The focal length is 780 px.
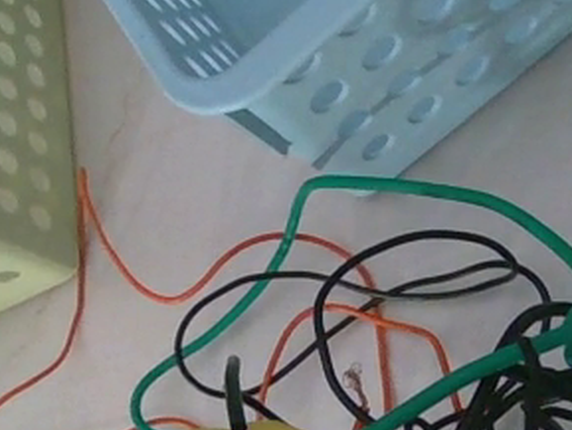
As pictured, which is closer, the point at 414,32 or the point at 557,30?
the point at 414,32

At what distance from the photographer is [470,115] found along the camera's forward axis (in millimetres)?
212

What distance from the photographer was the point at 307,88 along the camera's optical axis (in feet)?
0.527

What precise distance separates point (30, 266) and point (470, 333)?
137mm

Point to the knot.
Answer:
(555,405)

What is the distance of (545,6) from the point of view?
0.601 ft

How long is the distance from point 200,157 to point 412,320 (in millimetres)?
92

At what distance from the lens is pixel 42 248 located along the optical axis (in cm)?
24.6

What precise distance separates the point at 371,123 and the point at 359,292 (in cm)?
5.0

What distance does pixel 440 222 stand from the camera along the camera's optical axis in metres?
0.209

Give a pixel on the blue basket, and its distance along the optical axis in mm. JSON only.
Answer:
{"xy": [394, 70], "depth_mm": 173}

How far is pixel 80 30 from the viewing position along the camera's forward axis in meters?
0.304

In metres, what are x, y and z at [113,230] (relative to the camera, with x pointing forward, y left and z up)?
(0.263, 0.059, -0.005)

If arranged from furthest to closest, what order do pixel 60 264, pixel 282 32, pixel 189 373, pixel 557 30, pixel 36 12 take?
1. pixel 36 12
2. pixel 60 264
3. pixel 189 373
4. pixel 557 30
5. pixel 282 32

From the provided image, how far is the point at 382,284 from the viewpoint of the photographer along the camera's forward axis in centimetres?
21.1

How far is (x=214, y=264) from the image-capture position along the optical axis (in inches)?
9.40

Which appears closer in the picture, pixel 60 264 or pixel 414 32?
pixel 414 32

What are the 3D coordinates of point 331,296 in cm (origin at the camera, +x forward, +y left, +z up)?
(21.6, -1.2, -2.2)
